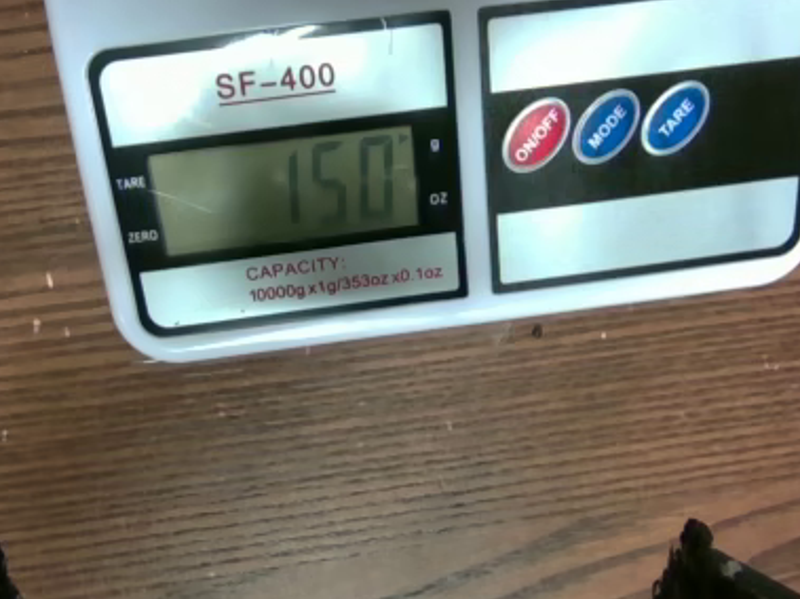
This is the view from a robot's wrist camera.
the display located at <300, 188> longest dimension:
51 millimeters
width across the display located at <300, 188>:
19 millimeters
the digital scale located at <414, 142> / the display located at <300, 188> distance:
24 millimeters
